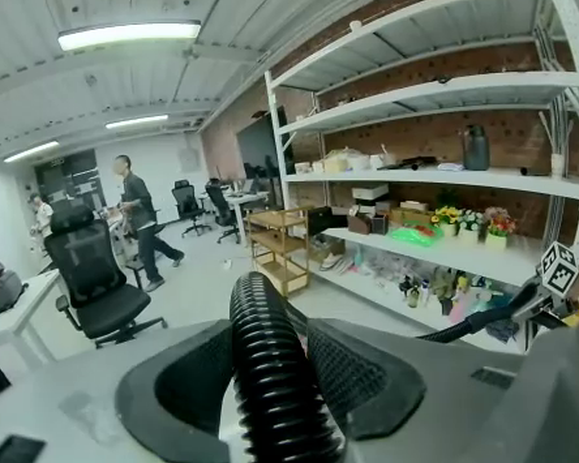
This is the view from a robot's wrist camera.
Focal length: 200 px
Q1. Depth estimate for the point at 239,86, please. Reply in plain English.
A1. Estimated at 2.71 meters.

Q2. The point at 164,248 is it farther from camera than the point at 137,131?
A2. no

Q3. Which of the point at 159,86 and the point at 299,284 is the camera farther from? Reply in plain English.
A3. Looks like the point at 159,86.

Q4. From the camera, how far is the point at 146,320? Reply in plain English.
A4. 1.45 meters.

